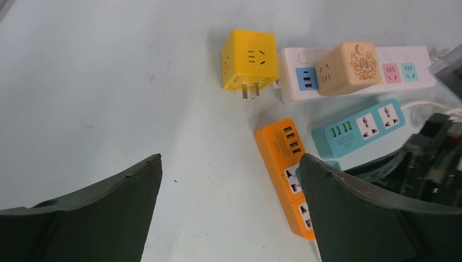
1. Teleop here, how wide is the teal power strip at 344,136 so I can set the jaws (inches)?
About 1.8 inches
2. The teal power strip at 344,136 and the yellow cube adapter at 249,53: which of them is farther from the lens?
The teal power strip
